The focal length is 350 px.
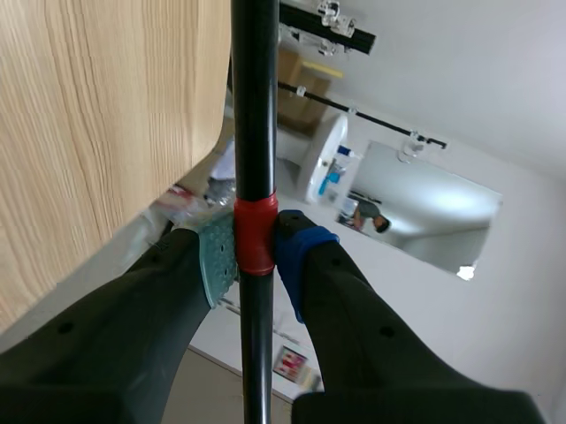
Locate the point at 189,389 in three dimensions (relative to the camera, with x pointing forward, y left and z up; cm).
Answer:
(230.1, 66.3, -120.5)

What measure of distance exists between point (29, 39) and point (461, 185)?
2419 mm

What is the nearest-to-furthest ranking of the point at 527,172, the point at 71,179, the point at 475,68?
1. the point at 71,179
2. the point at 475,68
3. the point at 527,172

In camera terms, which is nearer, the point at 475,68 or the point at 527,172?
the point at 475,68

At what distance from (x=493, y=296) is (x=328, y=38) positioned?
181.8cm

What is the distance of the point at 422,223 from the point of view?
227.4cm

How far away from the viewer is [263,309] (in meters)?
0.127

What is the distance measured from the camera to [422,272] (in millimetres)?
2234

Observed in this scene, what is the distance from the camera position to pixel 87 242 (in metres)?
0.334

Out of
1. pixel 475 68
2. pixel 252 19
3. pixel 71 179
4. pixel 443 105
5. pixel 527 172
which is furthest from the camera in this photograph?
pixel 527 172

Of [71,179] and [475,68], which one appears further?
[475,68]

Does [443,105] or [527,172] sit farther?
[527,172]

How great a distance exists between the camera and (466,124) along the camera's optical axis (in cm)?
204.2

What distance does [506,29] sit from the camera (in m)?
1.327

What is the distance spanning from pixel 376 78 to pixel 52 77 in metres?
2.027

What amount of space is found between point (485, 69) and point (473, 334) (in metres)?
1.548

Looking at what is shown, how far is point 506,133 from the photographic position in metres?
1.946

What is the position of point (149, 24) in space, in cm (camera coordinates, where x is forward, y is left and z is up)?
(28.4, 11.6, 15.5)

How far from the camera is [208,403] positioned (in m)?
2.284

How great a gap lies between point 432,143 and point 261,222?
1532 mm

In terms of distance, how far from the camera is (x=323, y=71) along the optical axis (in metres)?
2.174

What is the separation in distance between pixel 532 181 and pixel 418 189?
710 millimetres

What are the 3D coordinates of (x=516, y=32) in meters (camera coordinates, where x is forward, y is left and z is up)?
(1.315, -0.878, 0.687)
